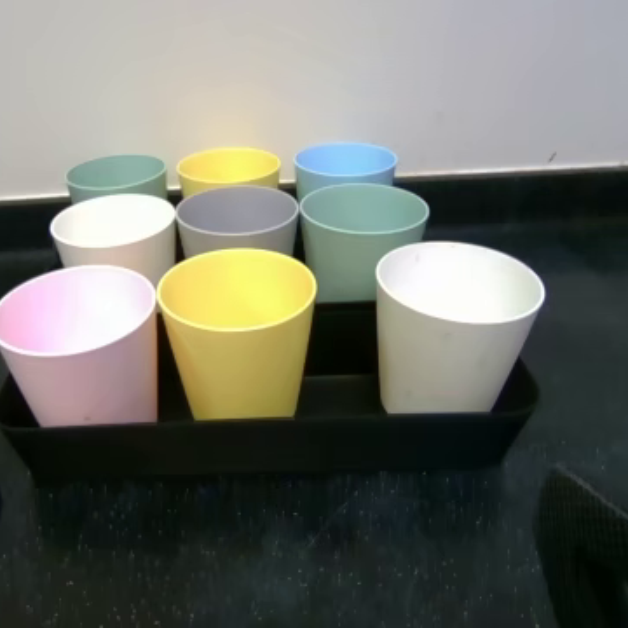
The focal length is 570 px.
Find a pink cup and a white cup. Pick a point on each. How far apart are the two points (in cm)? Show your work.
Pink cup: at (72, 321), depth: about 29.2 cm
White cup: at (461, 295), depth: about 29.6 cm
Offset across the image: about 20.3 cm
Depth offset = 29.6 - 29.2 = 0.4 cm
Distance = sqrt(offset across the image^2 + depth offset^2) = sqrt(20.3^2 + 0.4^2) = 20.3 cm
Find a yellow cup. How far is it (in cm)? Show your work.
Location: (236, 293)
Opposite edges: (234, 249), (241, 417)
Size in the image = sqrt((241 - 234)^2 + (417 - 249)^2) = 168 px
Real size: about 8.7 cm
Depth = focal length * real size / size in the image = 570 * 8.7 / 168 = 29.5 cm
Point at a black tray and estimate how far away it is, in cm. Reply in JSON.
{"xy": [344, 436], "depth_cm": 27.3}
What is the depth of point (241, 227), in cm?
37.9
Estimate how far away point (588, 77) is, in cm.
48.2
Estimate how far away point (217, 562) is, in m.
0.251
